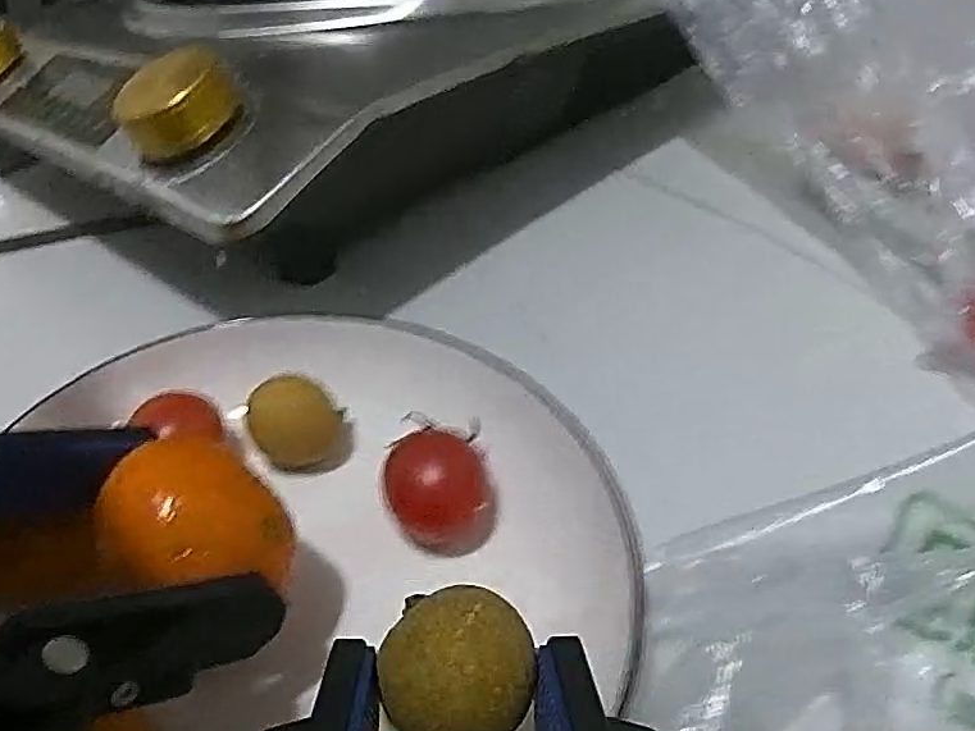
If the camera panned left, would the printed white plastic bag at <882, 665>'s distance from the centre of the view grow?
yes
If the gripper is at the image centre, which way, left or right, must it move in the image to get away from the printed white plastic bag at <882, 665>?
left
